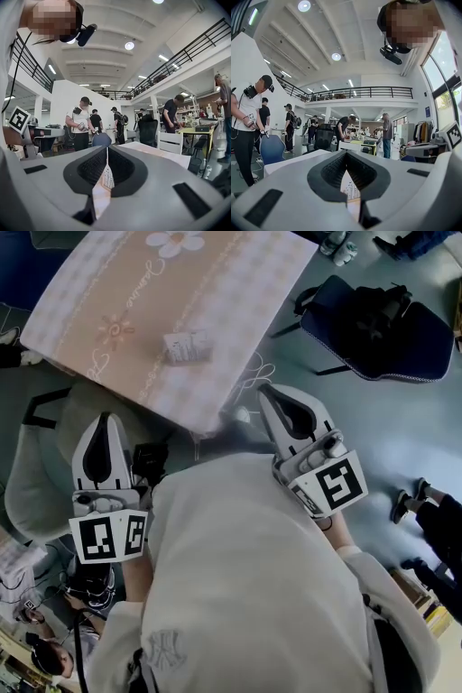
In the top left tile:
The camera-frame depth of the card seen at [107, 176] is 0.24 metres.
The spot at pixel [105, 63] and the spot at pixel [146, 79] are 3.71 metres apart.
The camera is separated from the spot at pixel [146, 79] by 4.05 metres.
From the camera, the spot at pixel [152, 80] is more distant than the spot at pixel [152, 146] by 2.78 metres.
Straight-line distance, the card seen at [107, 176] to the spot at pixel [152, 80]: 5.14 metres.
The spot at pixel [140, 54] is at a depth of 3.84 metres.
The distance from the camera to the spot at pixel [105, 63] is 4.99 metres.
